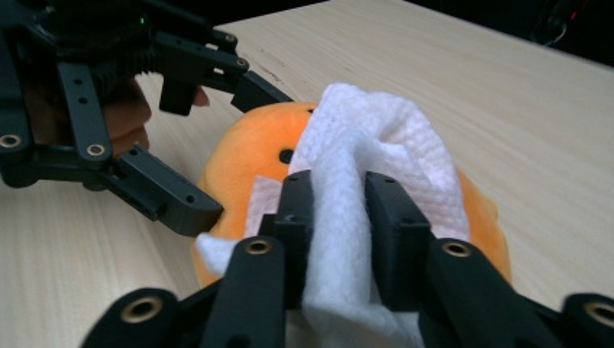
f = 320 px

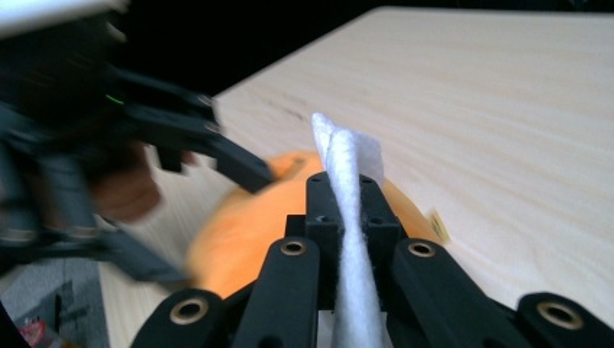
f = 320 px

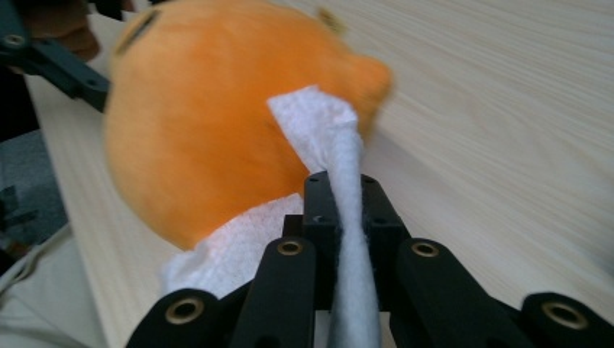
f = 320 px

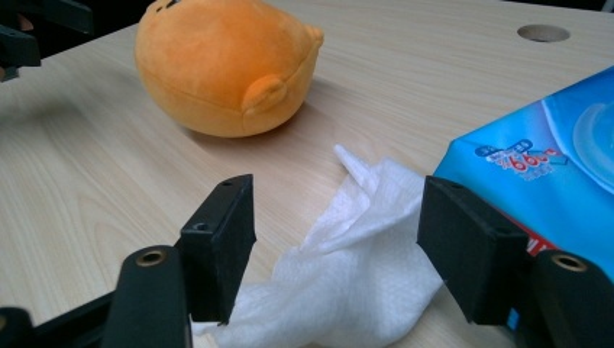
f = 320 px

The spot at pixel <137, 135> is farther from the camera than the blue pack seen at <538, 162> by 0.15 m.
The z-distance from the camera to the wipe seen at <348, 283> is 0.14 m.
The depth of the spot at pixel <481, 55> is 0.33 m.
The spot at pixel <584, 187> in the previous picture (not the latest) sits 0.16 m from the camera.
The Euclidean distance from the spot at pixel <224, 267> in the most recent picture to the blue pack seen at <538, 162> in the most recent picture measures 0.14 m.
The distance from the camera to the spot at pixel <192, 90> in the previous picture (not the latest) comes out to 0.12 m.
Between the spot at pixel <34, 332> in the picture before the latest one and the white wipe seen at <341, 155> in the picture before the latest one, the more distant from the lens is the spot at pixel <34, 332> in the picture before the latest one.
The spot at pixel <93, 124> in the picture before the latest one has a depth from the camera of 0.26 m.
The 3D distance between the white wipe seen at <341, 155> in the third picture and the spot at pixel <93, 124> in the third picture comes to 0.25 m.
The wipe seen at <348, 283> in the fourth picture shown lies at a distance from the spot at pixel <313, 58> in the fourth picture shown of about 0.17 m.
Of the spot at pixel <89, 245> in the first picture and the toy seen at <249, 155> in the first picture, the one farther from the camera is the spot at pixel <89, 245> in the first picture.
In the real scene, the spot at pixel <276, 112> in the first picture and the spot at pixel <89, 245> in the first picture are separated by 0.16 m, point to point.
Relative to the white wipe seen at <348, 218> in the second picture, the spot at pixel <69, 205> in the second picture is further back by 0.05 m.
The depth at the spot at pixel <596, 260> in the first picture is 0.19 m.
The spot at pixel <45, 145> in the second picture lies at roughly 0.15 m from the camera.
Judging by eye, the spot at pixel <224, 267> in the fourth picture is 0.07 m from the camera.
